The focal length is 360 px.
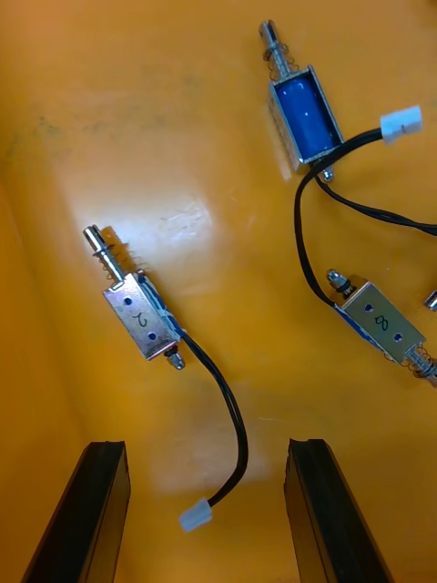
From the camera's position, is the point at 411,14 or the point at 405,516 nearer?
the point at 411,14

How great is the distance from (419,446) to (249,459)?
6.7 centimetres

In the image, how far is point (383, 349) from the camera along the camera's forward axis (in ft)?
0.404

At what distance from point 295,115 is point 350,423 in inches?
4.62

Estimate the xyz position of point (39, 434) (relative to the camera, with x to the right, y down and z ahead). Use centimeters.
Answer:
(-6.3, 5.6, 13.1)

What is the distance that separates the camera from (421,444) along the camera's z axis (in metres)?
0.140

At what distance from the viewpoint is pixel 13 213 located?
0.142 m

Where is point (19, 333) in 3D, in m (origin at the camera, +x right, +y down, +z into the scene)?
(-0.072, 0.019, 0.135)

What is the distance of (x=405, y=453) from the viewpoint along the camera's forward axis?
141 mm

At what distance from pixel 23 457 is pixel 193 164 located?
121mm

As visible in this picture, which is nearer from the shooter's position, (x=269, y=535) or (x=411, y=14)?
(x=411, y=14)

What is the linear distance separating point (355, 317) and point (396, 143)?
0.065 m

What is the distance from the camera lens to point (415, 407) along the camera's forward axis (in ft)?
0.455

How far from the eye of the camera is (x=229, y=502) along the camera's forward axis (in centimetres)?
15.0

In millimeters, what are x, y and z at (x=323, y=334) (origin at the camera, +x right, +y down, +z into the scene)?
(44, 20, 138)

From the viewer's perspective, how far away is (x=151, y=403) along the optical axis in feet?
0.483

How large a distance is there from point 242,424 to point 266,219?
3.22 inches

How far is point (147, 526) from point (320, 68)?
196mm

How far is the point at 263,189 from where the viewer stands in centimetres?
13.4

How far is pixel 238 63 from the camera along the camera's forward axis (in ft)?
0.424
